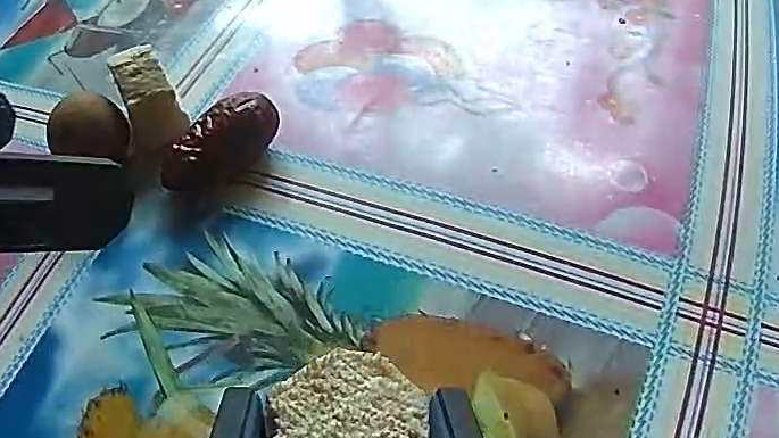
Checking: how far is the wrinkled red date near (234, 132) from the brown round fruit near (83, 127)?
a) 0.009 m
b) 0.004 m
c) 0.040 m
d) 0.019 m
c
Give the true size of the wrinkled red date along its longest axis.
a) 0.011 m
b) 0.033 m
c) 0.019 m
b
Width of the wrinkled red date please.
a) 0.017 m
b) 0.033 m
a
